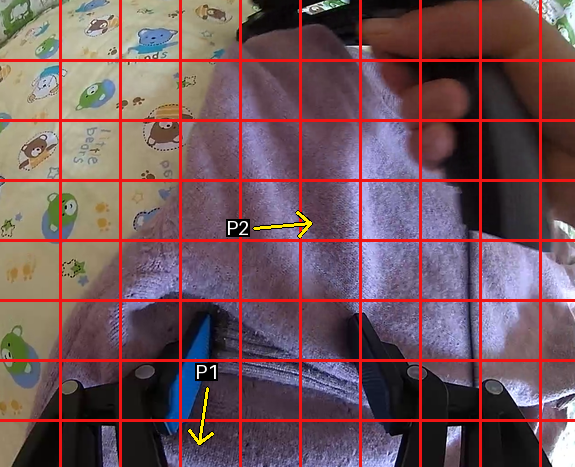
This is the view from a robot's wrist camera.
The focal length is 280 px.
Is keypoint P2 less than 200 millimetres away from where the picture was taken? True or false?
true

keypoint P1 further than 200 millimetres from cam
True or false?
false

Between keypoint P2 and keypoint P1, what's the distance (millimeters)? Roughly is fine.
106 millimetres

